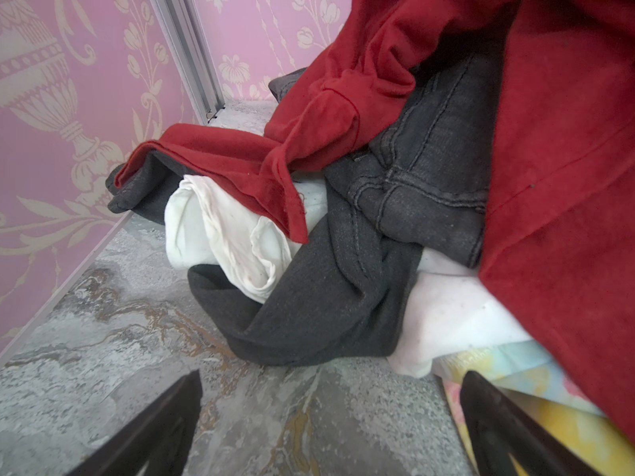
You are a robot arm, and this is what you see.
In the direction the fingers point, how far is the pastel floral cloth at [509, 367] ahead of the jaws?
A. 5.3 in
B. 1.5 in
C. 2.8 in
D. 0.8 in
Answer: D.
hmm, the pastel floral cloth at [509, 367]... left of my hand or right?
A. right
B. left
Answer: A.
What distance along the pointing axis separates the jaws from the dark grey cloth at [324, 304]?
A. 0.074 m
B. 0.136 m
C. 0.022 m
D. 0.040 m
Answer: D.
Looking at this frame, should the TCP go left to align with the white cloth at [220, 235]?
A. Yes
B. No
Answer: A.
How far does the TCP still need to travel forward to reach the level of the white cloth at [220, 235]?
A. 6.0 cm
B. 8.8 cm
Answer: A.
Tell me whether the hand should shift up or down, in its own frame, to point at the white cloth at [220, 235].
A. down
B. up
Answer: B.
